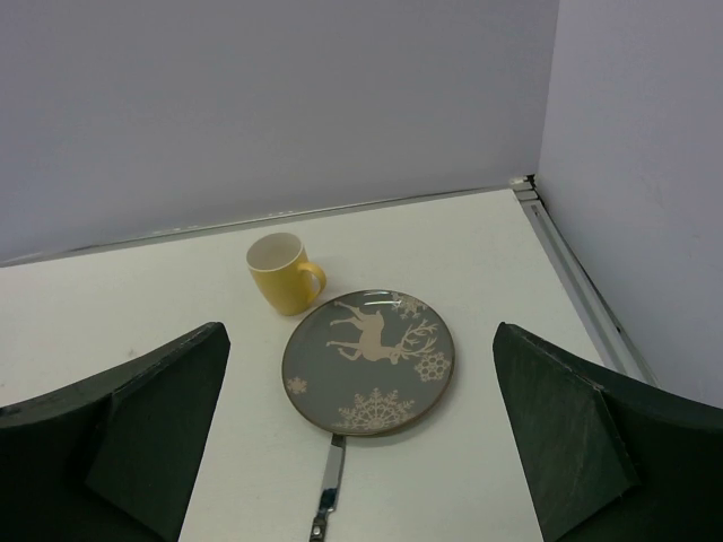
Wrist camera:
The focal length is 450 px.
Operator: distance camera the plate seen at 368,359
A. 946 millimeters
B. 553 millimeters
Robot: B
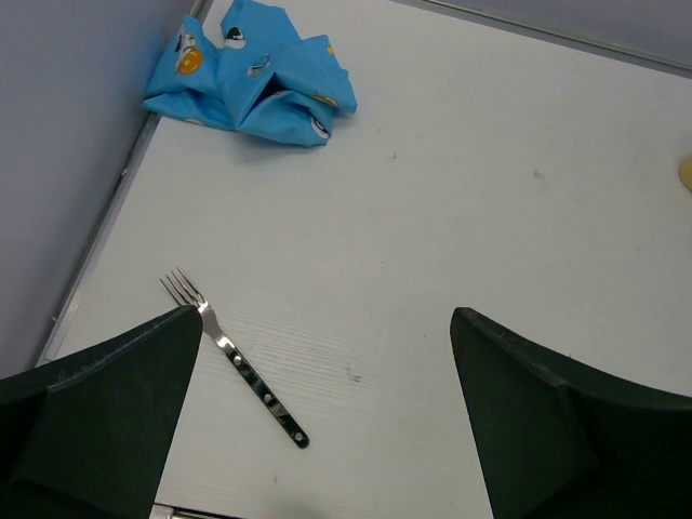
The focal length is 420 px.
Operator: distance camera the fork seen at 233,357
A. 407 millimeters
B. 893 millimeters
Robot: A
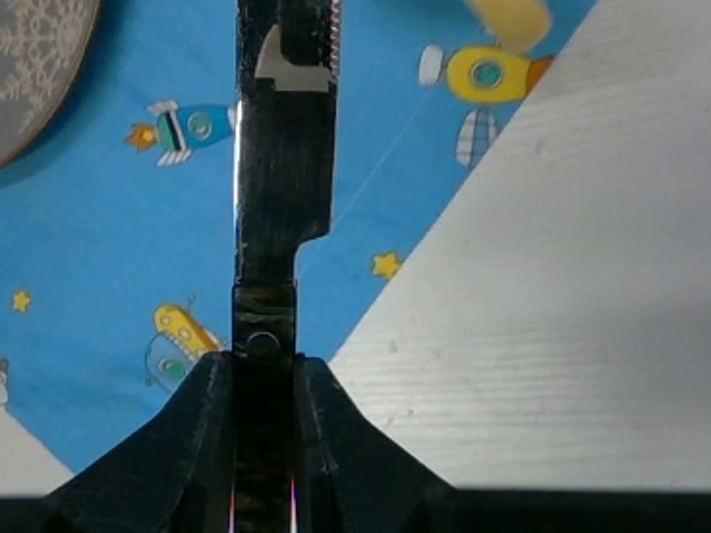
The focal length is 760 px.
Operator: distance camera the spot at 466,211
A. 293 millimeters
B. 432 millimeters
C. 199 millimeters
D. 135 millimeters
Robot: A
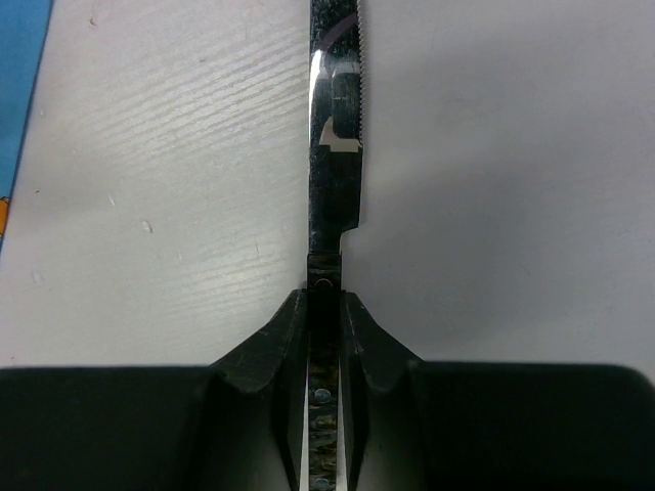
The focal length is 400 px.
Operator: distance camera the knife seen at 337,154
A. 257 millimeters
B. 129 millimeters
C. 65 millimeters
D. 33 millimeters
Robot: B
